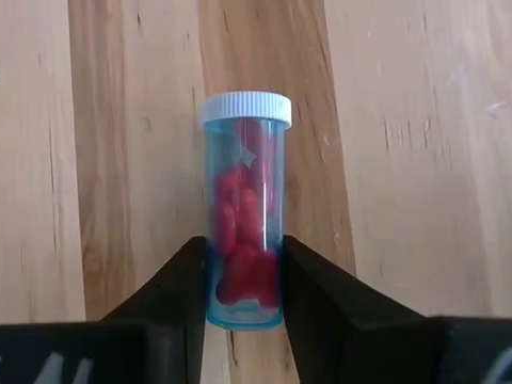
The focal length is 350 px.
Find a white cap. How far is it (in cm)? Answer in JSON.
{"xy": [259, 105], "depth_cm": 9.2}
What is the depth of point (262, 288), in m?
0.09
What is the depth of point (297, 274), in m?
0.08
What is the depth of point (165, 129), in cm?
10.8
